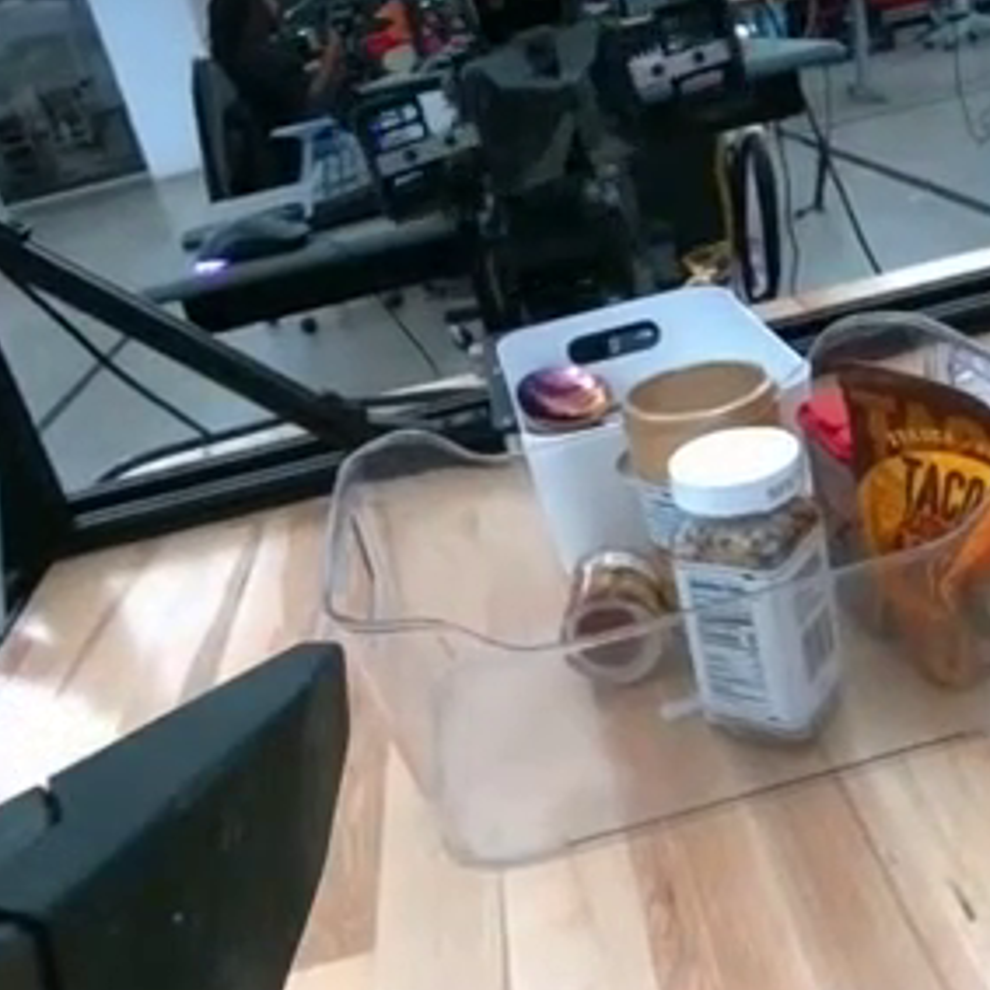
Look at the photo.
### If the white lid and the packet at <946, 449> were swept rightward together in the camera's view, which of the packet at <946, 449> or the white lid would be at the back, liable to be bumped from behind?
the white lid

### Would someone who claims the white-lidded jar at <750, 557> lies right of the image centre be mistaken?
no

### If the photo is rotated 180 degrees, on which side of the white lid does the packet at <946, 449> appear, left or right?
left

